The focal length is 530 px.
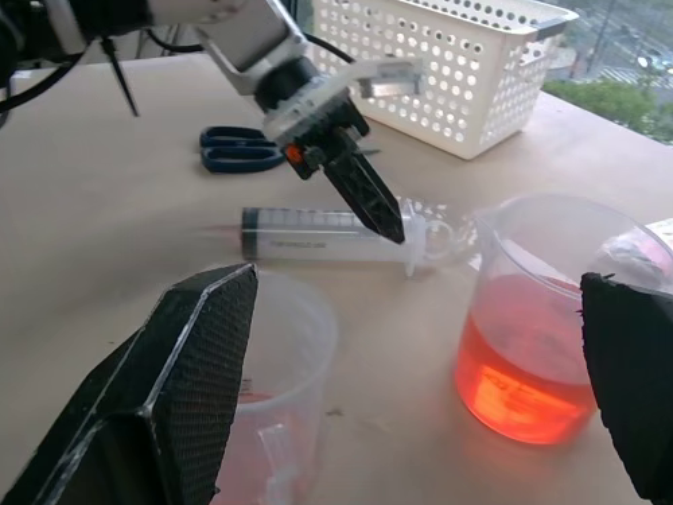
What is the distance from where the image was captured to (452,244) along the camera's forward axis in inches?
15.64

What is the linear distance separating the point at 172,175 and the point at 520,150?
1.132ft

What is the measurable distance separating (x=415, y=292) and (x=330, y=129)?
119 mm

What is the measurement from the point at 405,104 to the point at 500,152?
0.357 ft

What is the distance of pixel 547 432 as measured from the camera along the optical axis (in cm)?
25.4

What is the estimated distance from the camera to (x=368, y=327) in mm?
323

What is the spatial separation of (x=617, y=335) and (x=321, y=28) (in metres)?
0.541

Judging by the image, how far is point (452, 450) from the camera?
25.6 centimetres

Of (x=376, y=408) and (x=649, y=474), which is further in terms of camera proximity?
(x=376, y=408)

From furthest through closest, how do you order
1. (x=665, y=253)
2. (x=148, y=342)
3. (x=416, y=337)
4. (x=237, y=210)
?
(x=237, y=210)
(x=416, y=337)
(x=665, y=253)
(x=148, y=342)

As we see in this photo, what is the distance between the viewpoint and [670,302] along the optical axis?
7.6 centimetres

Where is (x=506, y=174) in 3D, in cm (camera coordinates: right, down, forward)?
(16.2, -7.4, 49.8)

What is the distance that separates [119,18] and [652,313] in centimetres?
29.7

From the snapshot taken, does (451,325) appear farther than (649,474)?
Yes

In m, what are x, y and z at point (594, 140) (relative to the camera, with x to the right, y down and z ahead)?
(0.291, -0.126, 0.585)

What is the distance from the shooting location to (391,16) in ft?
1.627

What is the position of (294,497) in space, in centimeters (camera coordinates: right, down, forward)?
(-1.8, 10.4, 22.4)

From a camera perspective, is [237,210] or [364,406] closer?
[364,406]

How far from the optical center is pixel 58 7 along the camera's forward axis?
0.270m

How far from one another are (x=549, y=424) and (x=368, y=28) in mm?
413

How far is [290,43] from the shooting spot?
13.26 inches

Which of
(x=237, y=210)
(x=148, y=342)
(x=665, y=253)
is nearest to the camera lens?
(x=148, y=342)

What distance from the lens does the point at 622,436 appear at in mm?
80
